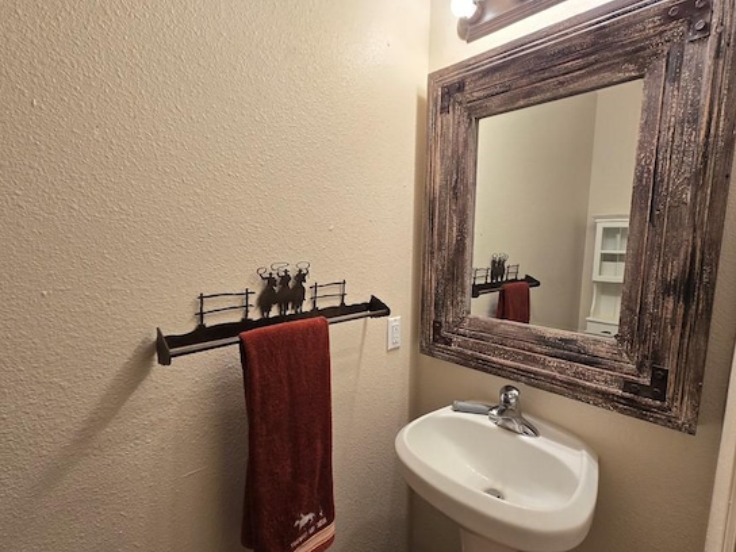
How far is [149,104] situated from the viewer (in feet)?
2.20

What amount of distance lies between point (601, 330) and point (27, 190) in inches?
49.3

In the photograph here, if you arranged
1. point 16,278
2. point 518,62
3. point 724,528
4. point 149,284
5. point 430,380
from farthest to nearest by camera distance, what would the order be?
point 430,380 → point 518,62 → point 149,284 → point 16,278 → point 724,528

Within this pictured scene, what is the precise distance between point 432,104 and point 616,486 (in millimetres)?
1236

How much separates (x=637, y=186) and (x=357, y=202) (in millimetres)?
705

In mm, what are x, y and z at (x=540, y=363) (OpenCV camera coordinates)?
(492, 249, 958)

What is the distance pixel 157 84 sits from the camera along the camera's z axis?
677 mm

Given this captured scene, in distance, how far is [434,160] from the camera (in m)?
1.15

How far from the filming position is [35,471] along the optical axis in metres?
0.60

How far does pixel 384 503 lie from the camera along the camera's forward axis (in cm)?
122

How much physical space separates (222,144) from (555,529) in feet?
3.45

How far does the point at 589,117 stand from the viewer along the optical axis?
90 centimetres

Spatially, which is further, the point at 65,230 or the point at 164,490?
the point at 164,490

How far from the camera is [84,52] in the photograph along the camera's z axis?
60 centimetres

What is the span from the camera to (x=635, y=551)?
0.85m

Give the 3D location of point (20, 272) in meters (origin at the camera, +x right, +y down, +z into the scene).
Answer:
(-0.58, -0.01, 0.57)

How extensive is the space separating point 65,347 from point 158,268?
205mm

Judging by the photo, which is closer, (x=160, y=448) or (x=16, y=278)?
(x=16, y=278)

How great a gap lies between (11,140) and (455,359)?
1.17 metres

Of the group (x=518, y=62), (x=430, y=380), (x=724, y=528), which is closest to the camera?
(x=724, y=528)

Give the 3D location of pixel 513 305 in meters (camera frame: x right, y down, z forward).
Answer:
(0.46, 0.09, 1.07)

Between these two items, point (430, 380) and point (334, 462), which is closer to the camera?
point (334, 462)

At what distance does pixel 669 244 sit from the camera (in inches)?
29.8
